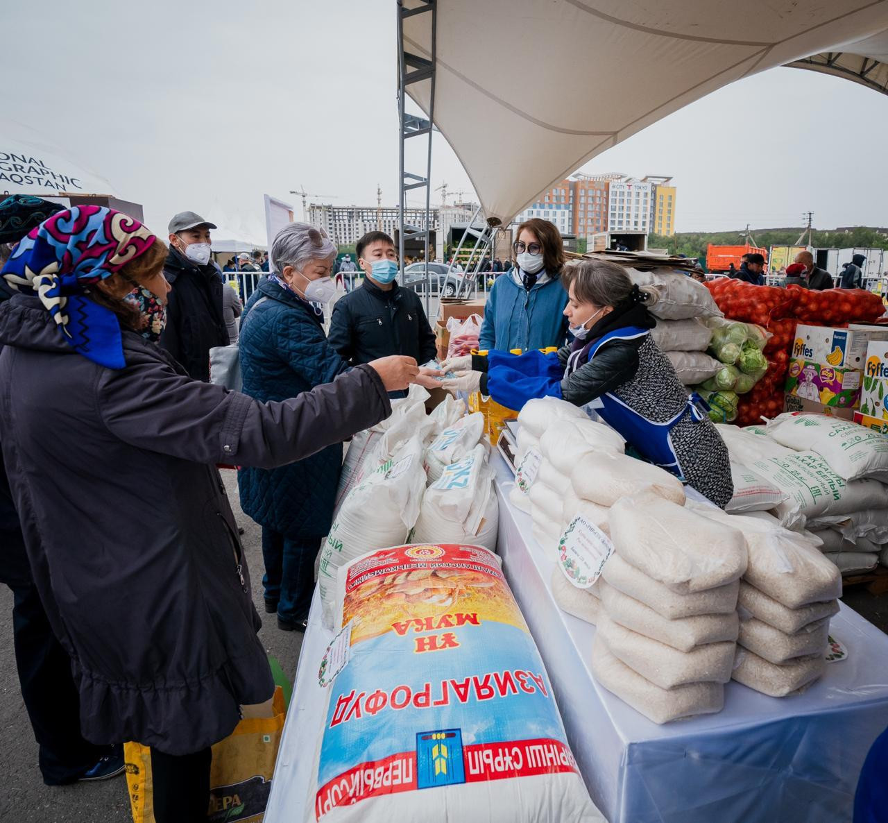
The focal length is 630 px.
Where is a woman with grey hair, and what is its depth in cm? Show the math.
Pixel: (281, 375)
Opposite edges: (288, 628), (291, 223)
Size in pixels = √((291 - 288)² + (628 - 223)²) = 405 px
Physical size ≈ 169.8 cm
Distance = focal length · physical size / size in pixels = 630 · 169.8 / 405 = 264.1 cm
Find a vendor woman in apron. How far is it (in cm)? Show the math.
Pixel: (612, 379)
Opposite edges: (452, 358), (729, 464)
Size in pixels = √((729 - 452)² + (464 - 358)²) = 297 px
Physical size ≈ 109.8 cm
Distance = focal length · physical size / size in pixels = 630 · 109.8 / 297 = 232.9 cm
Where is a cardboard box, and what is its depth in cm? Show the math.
Pixel: (824, 384)
Opposite edges: (786, 375), (859, 391)
Size in pixels = √((859 - 786)² + (391 - 375)²) = 75 px
Physical size ≈ 44.1 cm
Distance = focal length · physical size / size in pixels = 630 · 44.1 / 75 = 370.4 cm
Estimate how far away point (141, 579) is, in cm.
153.6
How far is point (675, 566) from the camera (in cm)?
123.0
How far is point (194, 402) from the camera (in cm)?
146.9
